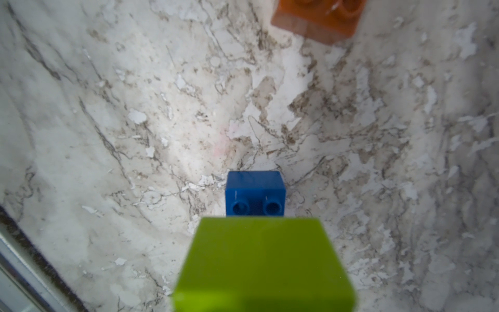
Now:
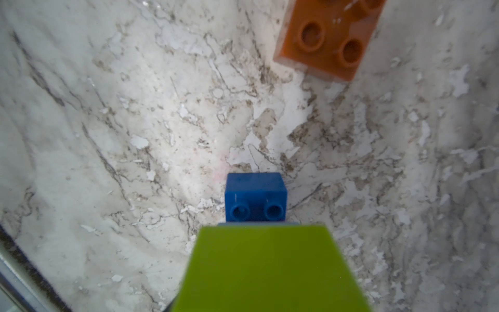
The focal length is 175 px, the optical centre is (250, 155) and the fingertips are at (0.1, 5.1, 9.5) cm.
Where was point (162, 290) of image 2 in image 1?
[166, 273]
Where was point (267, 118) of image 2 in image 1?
[266, 87]
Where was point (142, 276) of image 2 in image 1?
[145, 259]
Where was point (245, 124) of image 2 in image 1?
[244, 94]
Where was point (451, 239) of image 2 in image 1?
[460, 214]
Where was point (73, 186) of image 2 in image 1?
[73, 165]
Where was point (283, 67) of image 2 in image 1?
[281, 31]
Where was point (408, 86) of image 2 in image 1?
[412, 48]
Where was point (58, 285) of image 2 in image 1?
[62, 269]
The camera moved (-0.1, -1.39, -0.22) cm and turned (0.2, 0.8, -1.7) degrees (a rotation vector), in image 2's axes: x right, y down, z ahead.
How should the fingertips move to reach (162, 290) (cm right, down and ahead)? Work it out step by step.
Same point in image 1: (166, 273)
Lens distortion: small, but non-square pixels can throw off triangulation
Depth ≈ 13.3 cm
Right of the camera ≈ -6.7 cm
Down from the camera ≈ 9.6 cm
Offset = (right, down, depth) - fingertips = (-6.7, 9.6, 13.3) - (0.1, 5.1, 9.5) = (-6.8, 4.5, 3.8) cm
Between the fingers? no
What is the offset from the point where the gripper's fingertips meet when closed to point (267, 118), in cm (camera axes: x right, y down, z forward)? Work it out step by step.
Same point in image 1: (266, 87)
Lens distortion: small
With the camera's turn undone = (266, 87) rotated by (-0.2, -0.8, 1.7) degrees = (266, 88)
Disparity in y = 88 - 118 = -30 px
Pixels from centre = 88 - 155 = -67 px
Depth = (focal length · move down - pixels from centre · move ahead) / disparity = (175 · (-1.39) - (-67) · (-0.22)) / (-30) = (-243.25 - 14.74) / (-30) = -257.99 / (-30) = 8.6 cm
Right of the camera = (x - centre x) · depth / focal length = (267 - 250) · 8.6 / 175 = 0.8 cm
Down from the camera = (y - centre y) · depth / focal length = (118 - 155) · 8.6 / 175 = -1.8 cm
Offset = (right, down, depth) - fingertips = (0.8, -1.8, 8.6) - (0.1, 5.1, 9.5) = (0.7, -6.9, -0.9) cm
Between the fingers? no
